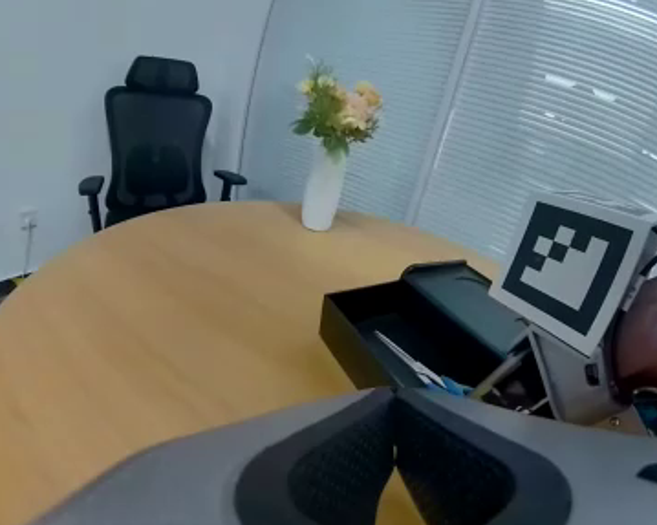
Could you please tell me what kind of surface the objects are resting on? They are resting on a light wooden table with a curved edge.
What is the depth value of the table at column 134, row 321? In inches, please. 11.1 in
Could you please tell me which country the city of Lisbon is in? Portugal
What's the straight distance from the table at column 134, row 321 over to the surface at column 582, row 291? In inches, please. 15.0 in
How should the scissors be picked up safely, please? Please grasp them by the handles, keeping the blades closed and pointed away from people.
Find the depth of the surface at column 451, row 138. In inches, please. 31.2 in
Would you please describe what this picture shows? It shows a light wooden table with a white vase of flowers and an open black box holding scissors, with a black office chair and window blinds behind, a gripper at the bottom, and a black-and-white square marker on the right.
